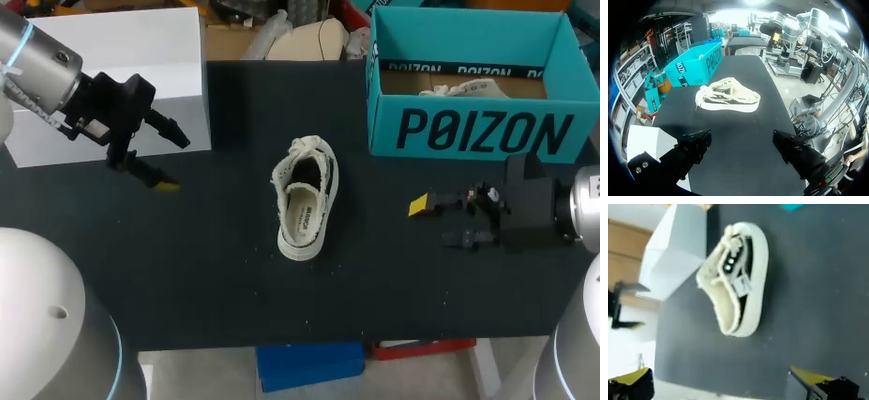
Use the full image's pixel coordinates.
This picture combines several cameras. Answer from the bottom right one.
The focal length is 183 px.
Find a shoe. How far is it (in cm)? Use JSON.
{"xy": [737, 279], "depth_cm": 33.0}
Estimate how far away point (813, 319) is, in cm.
25.6
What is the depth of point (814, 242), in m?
0.278
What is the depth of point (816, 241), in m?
0.275
